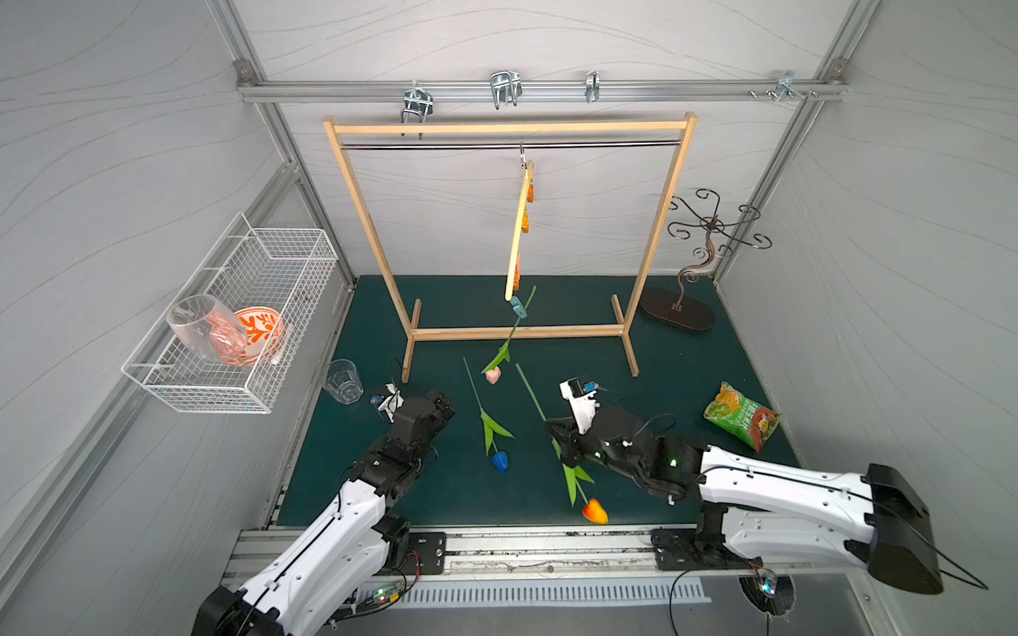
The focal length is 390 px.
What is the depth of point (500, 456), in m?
0.845
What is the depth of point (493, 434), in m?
0.899
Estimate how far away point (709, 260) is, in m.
0.977
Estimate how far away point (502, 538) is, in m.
0.776
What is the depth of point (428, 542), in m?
0.761
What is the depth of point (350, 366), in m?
0.939
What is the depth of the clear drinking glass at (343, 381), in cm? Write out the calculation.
Opposite edges: (343, 358), (343, 404)
Actual span: about 11.2 cm
Span in pixels = 404 - 358 = 46 px
Distance from the camera = focal length * actual span / span in pixels = 390 * 11.2 / 46 = 95.0 cm
